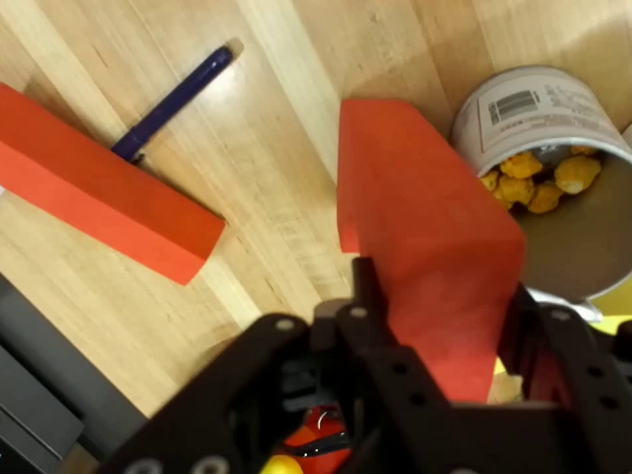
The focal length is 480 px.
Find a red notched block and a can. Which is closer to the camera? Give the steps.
Red notched block: pixel (14, 143), depth ≈ 25.9 cm
Can: pixel (532, 110), depth ≈ 20.0 cm
Compare the depths: 20.0 < 25.9
Answer: can
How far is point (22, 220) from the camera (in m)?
0.36
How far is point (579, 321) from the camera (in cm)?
12.3
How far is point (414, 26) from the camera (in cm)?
23.3
